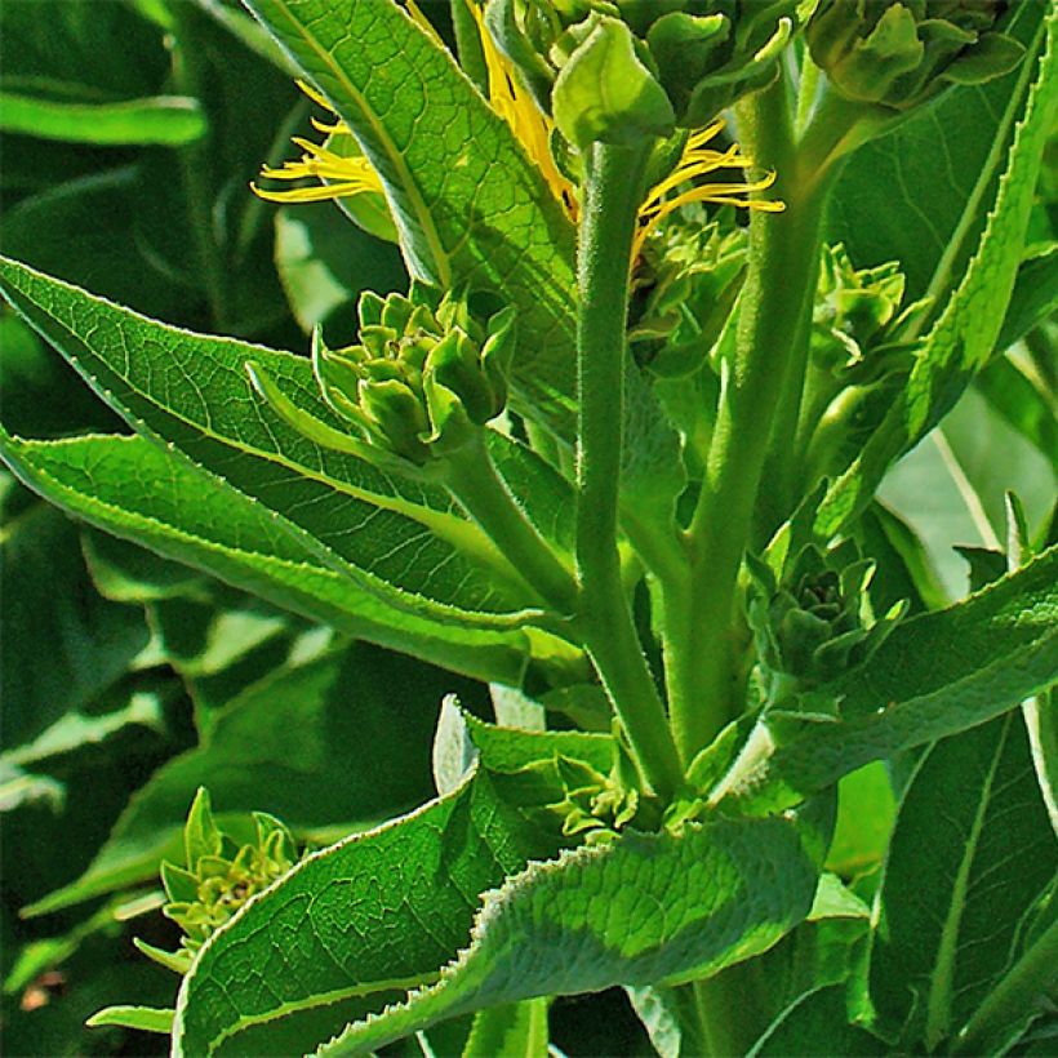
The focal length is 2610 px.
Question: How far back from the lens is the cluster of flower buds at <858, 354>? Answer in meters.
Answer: 0.502

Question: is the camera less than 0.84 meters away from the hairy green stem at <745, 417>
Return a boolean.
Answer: true

